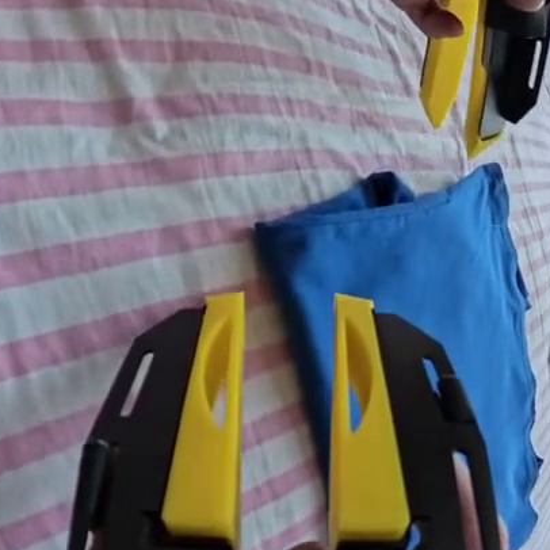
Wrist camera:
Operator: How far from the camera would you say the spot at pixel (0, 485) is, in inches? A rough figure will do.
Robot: 6 in
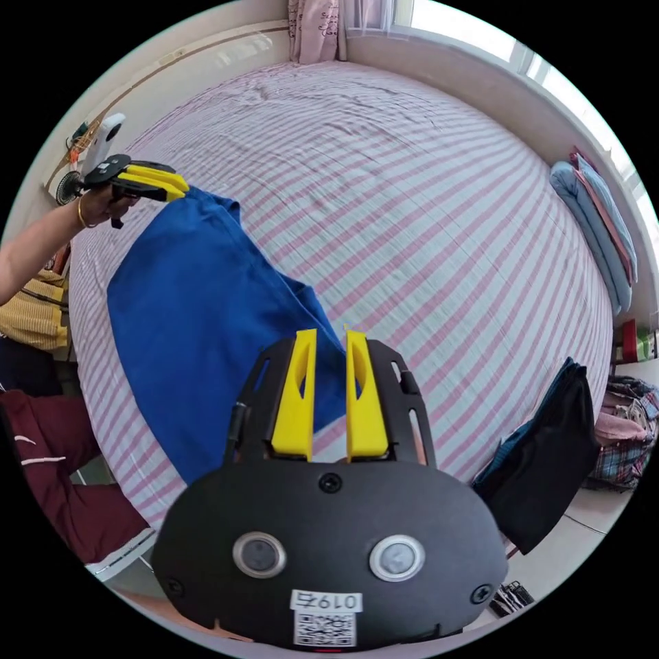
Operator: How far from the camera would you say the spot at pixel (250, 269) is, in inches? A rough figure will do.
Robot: 11 in
